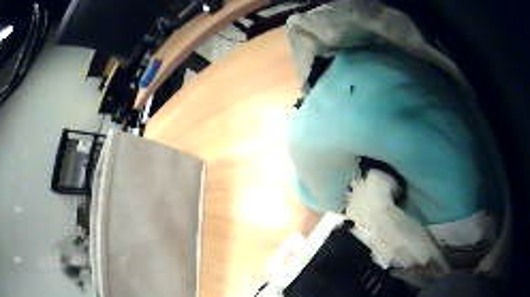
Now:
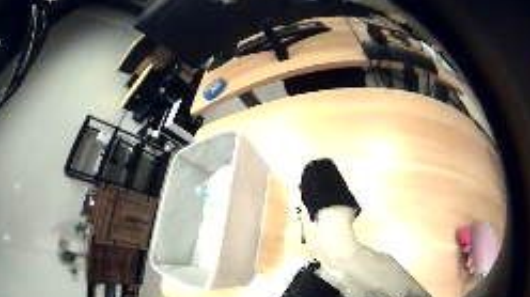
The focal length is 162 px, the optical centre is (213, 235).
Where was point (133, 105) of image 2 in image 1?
[108, 108]
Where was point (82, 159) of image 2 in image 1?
[68, 172]
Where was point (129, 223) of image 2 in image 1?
hidden
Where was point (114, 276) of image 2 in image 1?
hidden
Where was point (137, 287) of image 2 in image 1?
hidden
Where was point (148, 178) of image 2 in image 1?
hidden
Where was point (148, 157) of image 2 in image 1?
hidden
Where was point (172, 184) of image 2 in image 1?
[97, 210]
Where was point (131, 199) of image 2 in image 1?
hidden
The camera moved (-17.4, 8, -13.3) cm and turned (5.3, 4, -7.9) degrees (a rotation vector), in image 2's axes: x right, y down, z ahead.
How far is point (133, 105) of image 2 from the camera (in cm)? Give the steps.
Match in image 1: (108, 108)
Lens distortion: too large to triangulate
Depth by eye ≈ 189.7 cm
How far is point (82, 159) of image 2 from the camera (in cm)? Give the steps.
Match in image 1: (68, 172)
Lens distortion: too large to triangulate
Depth by eye ≈ 181.2 cm
